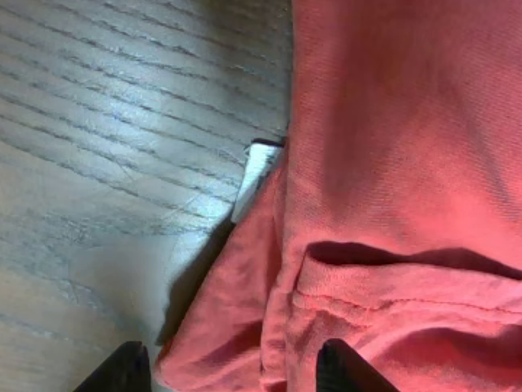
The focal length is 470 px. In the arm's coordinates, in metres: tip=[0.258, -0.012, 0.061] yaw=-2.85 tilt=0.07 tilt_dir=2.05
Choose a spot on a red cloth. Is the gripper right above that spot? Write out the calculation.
Red cloth: at (464, 228)
Where the gripper would land: (229, 185)
Error right in the image ≈ 0.072 m
Error up in the image ≈ -0.003 m
Image right, in the arm's axes = (cos(yaw), sin(yaw)) = (cos(-2.85), sin(-2.85)) = (-0.958, -0.287)
Image up, in the arm's axes = (-sin(yaw), cos(yaw)) = (0.287, -0.958)
Move = error right × image right + error up × image up = 0.072 × (-0.958, -0.287) + (-0.003) × (0.287, -0.958) = (-0.070, -0.018) m
Target = tip + move = (0.258, -0.012) + (-0.070, -0.018) = (0.188, -0.030) m
Distance to move = √((-0.070)² + (-0.018)²) = 0.072 m
Lined up (within 0.02 m)? 0.072 ≥ 0.02, so no
